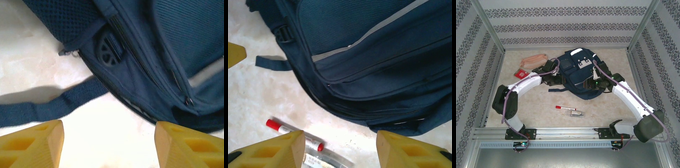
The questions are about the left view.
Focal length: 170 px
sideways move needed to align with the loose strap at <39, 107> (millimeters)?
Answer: Left 70 millimeters.
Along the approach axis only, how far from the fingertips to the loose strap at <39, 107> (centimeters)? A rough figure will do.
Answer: About 6 centimeters.
